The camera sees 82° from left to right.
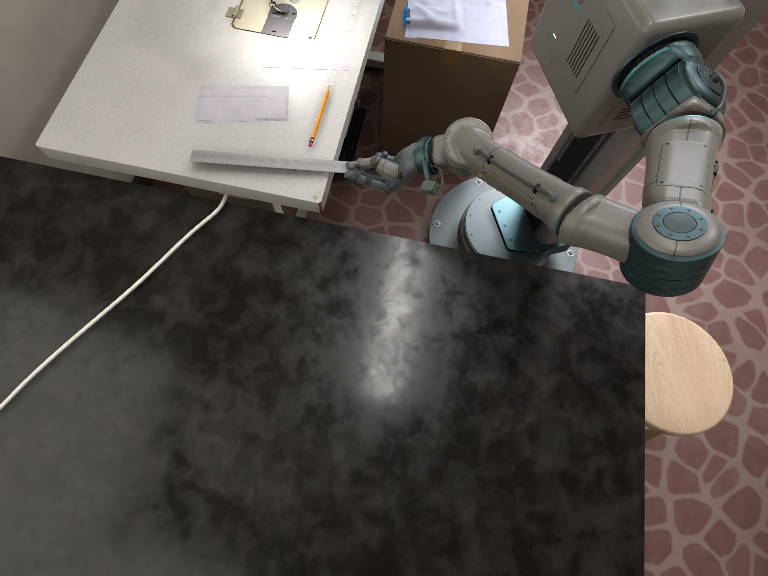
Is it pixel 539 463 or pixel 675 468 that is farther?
pixel 675 468

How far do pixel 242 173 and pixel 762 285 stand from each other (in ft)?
6.047

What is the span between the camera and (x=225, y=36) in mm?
926

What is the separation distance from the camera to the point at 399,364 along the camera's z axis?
752 millimetres

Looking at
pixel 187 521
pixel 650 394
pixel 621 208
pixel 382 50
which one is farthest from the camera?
pixel 382 50

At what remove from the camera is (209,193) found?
1.163m

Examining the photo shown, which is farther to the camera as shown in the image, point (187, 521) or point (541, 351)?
point (541, 351)

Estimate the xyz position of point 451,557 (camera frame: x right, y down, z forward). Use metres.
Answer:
(0.101, 0.404, 0.657)

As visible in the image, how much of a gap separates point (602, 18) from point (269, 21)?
2.160 ft

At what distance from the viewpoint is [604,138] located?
3.364 ft

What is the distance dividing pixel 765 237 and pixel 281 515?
1979 mm

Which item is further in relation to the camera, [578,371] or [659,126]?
[578,371]

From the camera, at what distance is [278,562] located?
648 millimetres

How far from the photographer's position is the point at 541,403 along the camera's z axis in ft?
2.421

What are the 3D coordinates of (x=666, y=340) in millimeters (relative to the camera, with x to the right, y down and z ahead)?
(683, 127, 1059)

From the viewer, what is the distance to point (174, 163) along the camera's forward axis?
2.681 feet

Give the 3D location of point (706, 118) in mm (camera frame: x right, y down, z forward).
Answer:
(429, -225, 583)

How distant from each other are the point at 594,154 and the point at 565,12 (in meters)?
0.395

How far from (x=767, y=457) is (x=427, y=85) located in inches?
63.22

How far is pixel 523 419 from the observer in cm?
72.8

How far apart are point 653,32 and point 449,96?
0.827 m

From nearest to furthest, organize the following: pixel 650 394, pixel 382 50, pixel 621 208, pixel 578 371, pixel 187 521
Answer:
1. pixel 621 208
2. pixel 187 521
3. pixel 578 371
4. pixel 650 394
5. pixel 382 50

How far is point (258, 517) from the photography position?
666 mm
